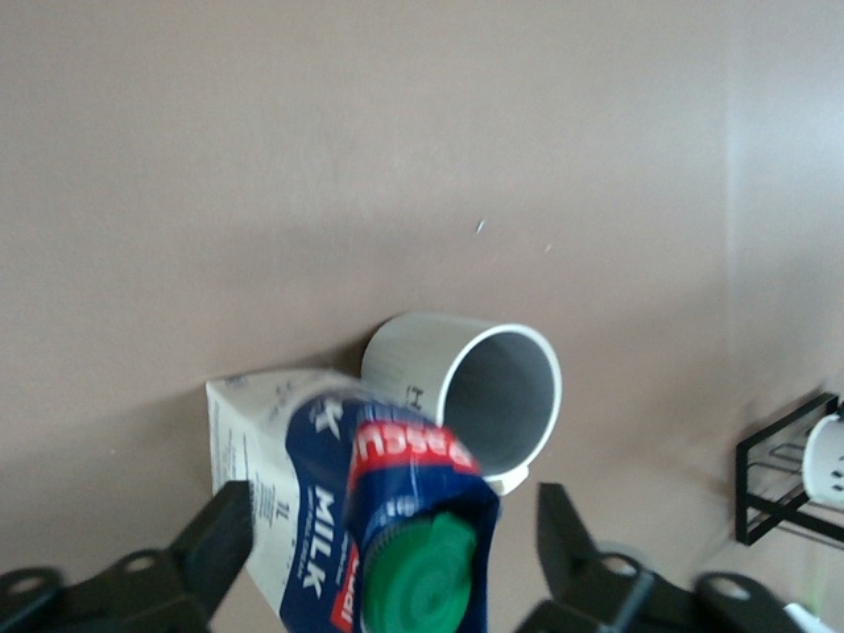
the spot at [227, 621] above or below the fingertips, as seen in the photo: Below
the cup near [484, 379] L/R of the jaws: Right
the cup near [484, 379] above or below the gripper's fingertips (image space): Above
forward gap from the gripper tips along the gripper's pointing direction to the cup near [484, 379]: 16.3 cm
